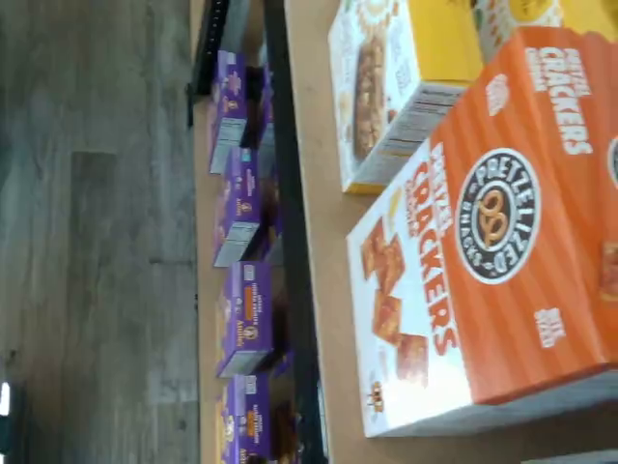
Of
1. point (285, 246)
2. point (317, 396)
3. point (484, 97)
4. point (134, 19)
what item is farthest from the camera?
point (134, 19)

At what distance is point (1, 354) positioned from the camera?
0.979 meters

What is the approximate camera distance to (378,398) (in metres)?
0.347

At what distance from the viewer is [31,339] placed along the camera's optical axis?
1.002 metres

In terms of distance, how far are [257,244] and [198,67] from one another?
1.229 feet

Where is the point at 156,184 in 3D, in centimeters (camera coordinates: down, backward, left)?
(-11.8, -118.6, 32.6)

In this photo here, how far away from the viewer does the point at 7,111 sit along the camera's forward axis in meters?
1.161

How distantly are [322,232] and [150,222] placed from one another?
80.5 cm

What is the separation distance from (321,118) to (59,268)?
2.565 feet

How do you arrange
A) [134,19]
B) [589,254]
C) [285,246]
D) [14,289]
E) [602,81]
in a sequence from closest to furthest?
[589,254]
[602,81]
[285,246]
[14,289]
[134,19]

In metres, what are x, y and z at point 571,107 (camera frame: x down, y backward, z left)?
(-0.051, -0.225, -0.097)

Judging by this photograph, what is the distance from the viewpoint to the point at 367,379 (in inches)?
14.33

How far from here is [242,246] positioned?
1.004 m

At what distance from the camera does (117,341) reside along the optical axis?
1.041 metres

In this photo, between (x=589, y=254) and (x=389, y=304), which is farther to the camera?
(x=389, y=304)

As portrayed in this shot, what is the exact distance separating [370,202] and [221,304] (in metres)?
0.558

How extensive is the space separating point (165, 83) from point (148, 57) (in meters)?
0.078

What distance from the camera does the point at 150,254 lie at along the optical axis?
112.2 cm

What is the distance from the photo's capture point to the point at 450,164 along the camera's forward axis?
0.916ft

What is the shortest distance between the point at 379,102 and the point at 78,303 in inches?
33.28

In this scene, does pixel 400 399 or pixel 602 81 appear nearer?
pixel 602 81

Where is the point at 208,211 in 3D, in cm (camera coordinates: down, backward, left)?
(-6.0, -112.7, 21.2)

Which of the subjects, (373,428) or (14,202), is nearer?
(373,428)
